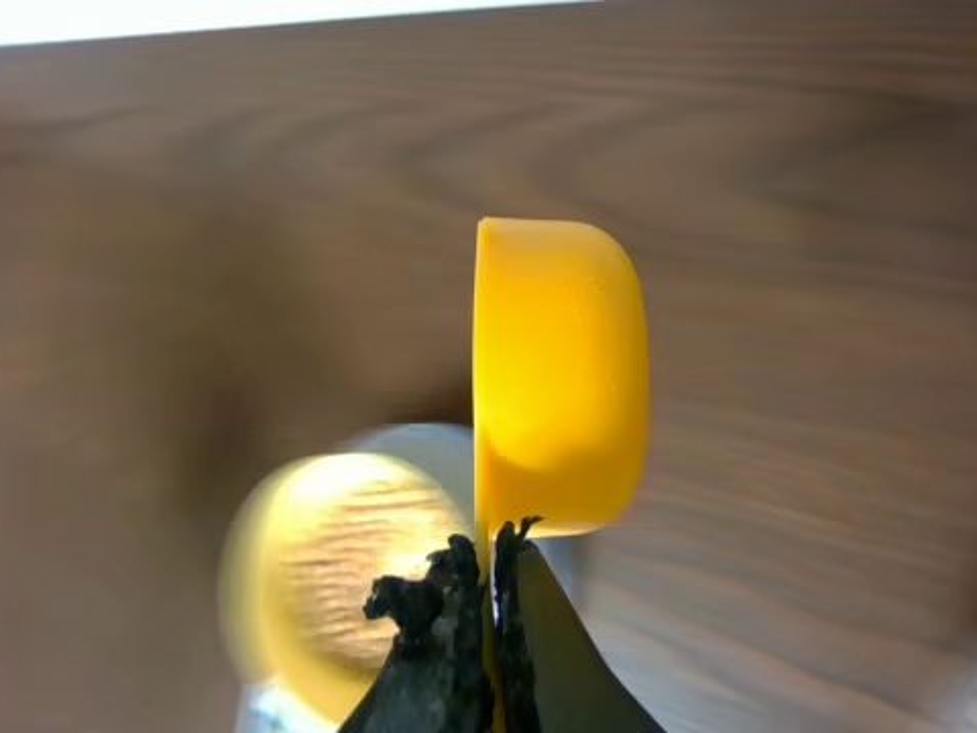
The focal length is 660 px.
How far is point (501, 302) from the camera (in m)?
0.117
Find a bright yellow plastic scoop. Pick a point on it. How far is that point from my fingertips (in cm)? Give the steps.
Where the fingertips would meet: pixel (466, 605), depth ≈ 9.5 cm
Bright yellow plastic scoop: pixel (562, 363), depth ≈ 11.4 cm
Forward = object depth - fingertip depth = 11.4 - 9.5 = 1.9 cm
Right of the fingertips ≈ 1.7 cm
Down from the fingertips ≈ -3.5 cm
Total distance = √(forward² + right² + down²) = √(1.9² + 1.7² + (-3.5)²) = 4.3 cm
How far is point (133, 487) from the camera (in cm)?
46.9
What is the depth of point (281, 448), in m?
0.421
